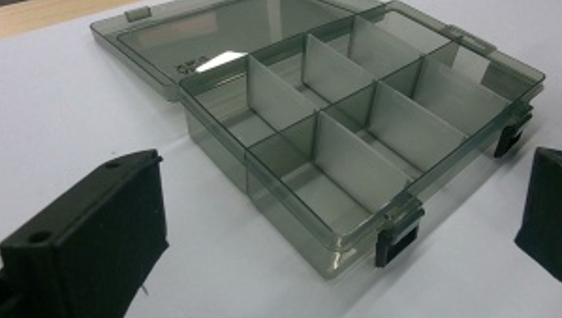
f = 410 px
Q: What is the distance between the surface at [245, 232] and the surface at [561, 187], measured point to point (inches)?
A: It comes to 6.1 in.
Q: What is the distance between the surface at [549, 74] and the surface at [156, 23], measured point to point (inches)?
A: It comes to 13.3 in.
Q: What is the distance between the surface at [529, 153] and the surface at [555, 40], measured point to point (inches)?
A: It comes to 7.7 in.
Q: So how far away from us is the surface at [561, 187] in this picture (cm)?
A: It's roughly 8.1 cm from the lens.
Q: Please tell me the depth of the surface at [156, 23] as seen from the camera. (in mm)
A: 335 mm from the camera.
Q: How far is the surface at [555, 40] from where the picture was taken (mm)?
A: 379 mm, roughly.
